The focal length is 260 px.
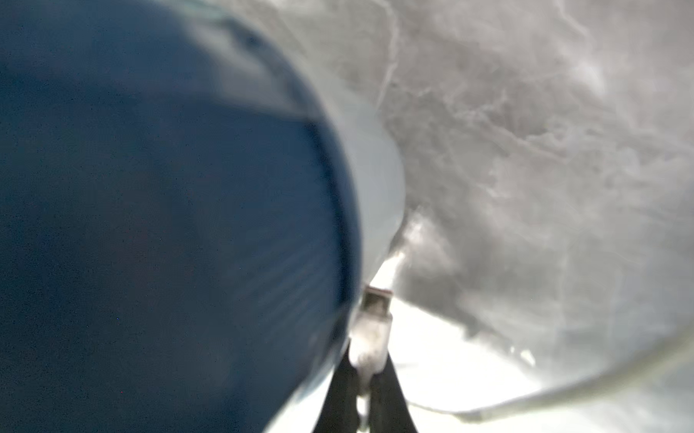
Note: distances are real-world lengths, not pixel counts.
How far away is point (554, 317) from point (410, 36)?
10.6cm

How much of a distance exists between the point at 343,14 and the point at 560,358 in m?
0.14

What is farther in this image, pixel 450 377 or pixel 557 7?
pixel 450 377

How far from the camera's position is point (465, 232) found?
96 millimetres

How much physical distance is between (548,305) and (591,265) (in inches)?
0.72

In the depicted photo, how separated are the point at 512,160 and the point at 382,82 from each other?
5.3cm

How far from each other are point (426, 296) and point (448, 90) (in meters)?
0.08

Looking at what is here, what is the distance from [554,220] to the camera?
83 millimetres

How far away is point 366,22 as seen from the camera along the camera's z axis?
0.09 metres

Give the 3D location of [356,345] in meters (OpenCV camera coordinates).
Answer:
(0.003, 0.034, 0.076)

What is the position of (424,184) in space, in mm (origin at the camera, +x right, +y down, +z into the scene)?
(30, -12, 99)

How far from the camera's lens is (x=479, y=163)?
0.09m

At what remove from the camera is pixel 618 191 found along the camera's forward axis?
0.244ft

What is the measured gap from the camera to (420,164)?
98mm

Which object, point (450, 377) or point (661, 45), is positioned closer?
point (661, 45)

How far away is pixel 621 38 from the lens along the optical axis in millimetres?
66

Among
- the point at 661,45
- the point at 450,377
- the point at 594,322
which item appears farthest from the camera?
the point at 450,377

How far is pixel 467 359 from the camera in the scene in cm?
10.8

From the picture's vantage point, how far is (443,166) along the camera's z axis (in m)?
0.09

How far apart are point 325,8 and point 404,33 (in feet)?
0.11

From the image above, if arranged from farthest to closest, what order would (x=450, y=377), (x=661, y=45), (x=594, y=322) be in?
(x=450, y=377) → (x=594, y=322) → (x=661, y=45)

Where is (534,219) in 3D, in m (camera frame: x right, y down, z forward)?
(0.064, 0.001, 0.086)
